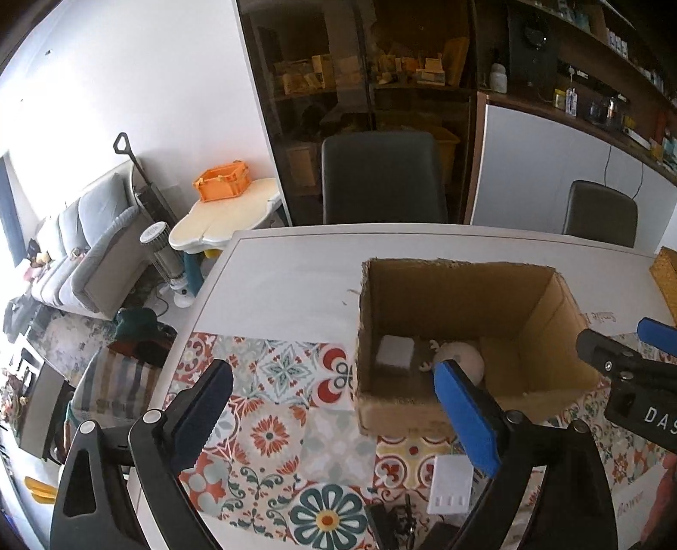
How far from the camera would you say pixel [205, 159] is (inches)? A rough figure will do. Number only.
55
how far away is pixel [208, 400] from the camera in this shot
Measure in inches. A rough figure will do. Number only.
3
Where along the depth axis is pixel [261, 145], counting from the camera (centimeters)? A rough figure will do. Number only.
133
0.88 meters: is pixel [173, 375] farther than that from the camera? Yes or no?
No
